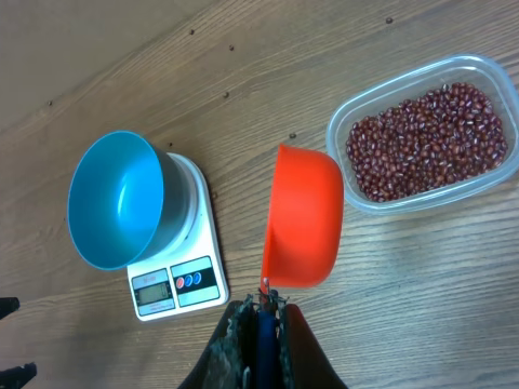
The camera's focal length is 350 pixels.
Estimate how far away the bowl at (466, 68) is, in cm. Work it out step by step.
Real size ≈ 12.0 cm
Opposite edges: (404, 73), (453, 201)
Apparent size = √((453 − 404)² + (201 − 73)²) = 137 px
Depth = focal length × real size ÷ apparent size = 350 × 12.0 ÷ 137 = 30.7 cm
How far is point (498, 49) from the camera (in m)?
0.35
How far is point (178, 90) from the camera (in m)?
0.53
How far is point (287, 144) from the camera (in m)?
0.44
